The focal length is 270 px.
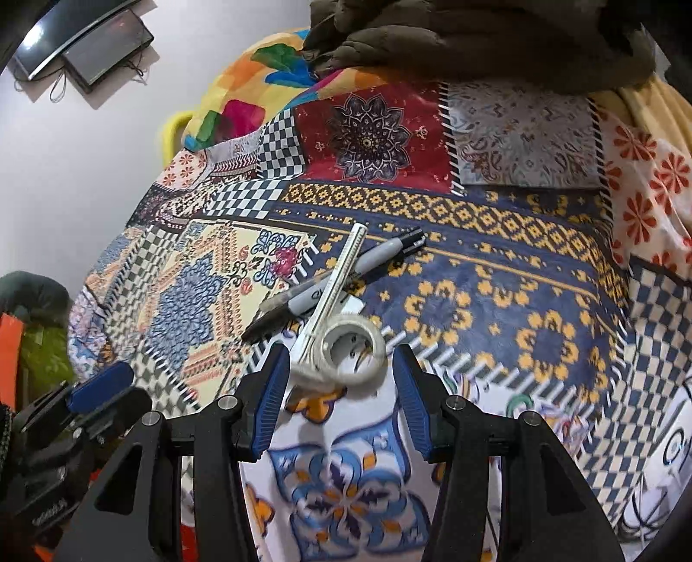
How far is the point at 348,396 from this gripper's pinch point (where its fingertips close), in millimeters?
32

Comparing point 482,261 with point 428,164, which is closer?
point 482,261

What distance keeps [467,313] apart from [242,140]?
1.624ft

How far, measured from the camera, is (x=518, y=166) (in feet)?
0.584

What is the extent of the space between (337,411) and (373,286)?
81mm

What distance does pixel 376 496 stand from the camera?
0.363ft

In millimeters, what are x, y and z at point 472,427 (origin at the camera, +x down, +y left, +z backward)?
(41, -39, -61)

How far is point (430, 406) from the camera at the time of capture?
73 millimetres

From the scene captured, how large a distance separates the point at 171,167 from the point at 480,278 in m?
0.745

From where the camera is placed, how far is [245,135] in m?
0.435

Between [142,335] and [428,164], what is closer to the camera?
[428,164]

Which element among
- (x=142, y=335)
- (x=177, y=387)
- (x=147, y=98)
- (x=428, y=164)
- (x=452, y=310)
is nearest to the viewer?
(x=452, y=310)

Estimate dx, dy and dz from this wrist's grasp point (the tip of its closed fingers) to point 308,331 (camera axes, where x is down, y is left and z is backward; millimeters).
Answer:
(-10, 18, -23)

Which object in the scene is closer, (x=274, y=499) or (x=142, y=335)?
(x=274, y=499)

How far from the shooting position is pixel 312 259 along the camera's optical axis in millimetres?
203

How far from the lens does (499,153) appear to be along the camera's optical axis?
184mm

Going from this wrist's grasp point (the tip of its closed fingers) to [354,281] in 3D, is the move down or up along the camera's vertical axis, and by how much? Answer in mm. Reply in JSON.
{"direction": "up", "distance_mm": 39}

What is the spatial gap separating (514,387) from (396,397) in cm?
6.6

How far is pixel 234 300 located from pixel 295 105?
268mm

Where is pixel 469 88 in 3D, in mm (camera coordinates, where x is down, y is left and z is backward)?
(-187, -125, -179)

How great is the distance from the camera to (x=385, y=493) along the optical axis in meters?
0.110

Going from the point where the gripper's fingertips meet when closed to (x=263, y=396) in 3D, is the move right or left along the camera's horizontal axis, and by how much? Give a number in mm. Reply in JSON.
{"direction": "left", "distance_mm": 25}

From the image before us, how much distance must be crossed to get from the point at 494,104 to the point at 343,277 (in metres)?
0.213

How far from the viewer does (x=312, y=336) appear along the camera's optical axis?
0.151m

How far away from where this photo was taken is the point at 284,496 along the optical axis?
126 mm

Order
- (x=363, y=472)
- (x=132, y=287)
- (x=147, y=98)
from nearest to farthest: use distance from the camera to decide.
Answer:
(x=363, y=472)
(x=132, y=287)
(x=147, y=98)

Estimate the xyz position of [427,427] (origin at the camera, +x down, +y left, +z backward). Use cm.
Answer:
(4.1, -2.6, -6.6)
